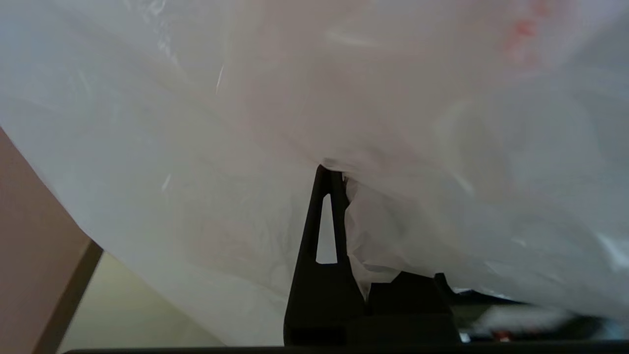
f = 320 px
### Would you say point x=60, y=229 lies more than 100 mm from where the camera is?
Yes.

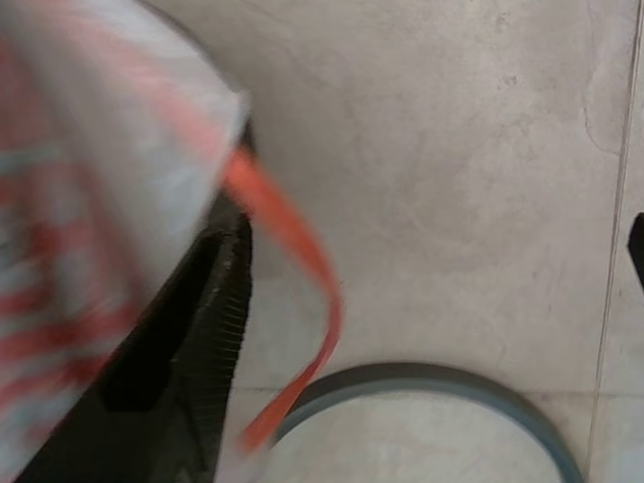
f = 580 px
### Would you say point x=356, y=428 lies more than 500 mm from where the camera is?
No.

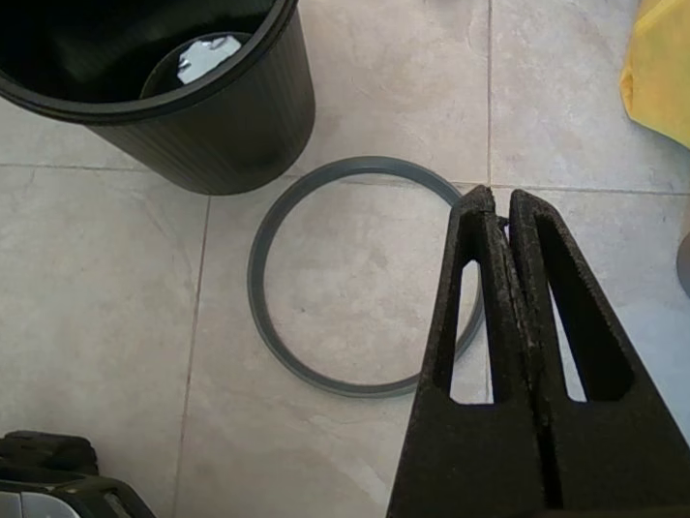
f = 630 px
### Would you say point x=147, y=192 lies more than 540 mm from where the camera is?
Yes.

